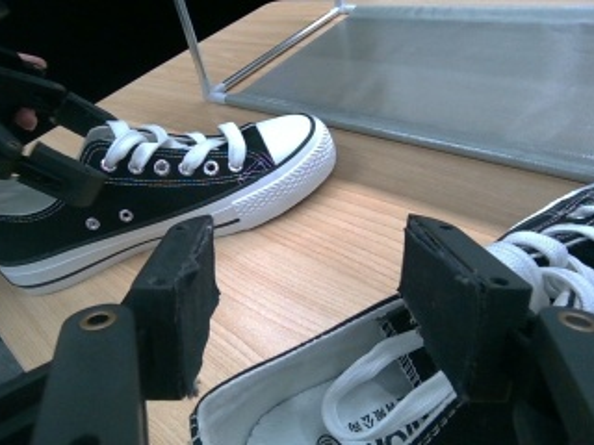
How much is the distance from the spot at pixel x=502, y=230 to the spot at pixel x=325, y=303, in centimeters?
Roughly 11.2cm in a straight line.

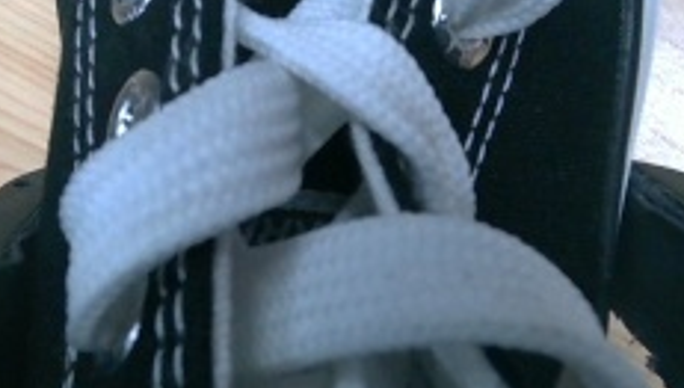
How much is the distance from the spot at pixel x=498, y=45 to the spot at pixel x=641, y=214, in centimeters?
Roughly 3.2cm in a straight line.

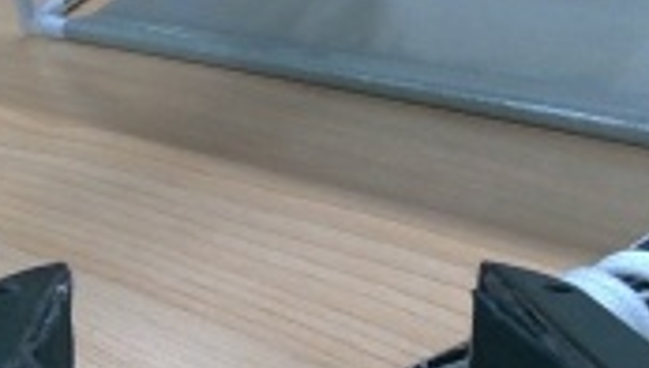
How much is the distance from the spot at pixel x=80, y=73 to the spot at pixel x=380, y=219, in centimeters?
Roughly 19.5cm in a straight line.

